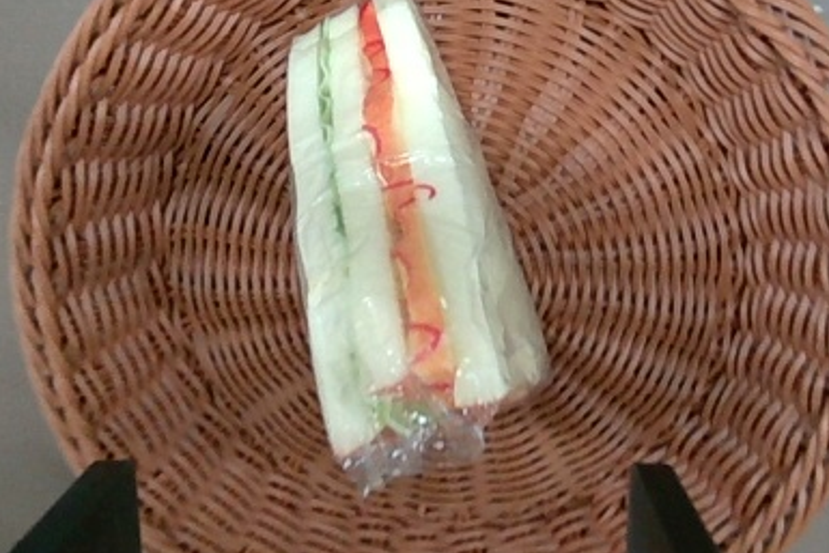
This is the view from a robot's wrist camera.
lateral gap from the fingertips to the reddish-brown wicker basket located at [726, 328]: right: 12 cm
axial distance tip to the reddish-brown wicker basket located at [726, 328]: 15 cm
the pale triangular sandwich located at [397, 233] vertical alignment error from the gripper's centerline, hand camera: up: 4 cm
tool tip to the pale triangular sandwich located at [397, 233] along axis: 7 cm
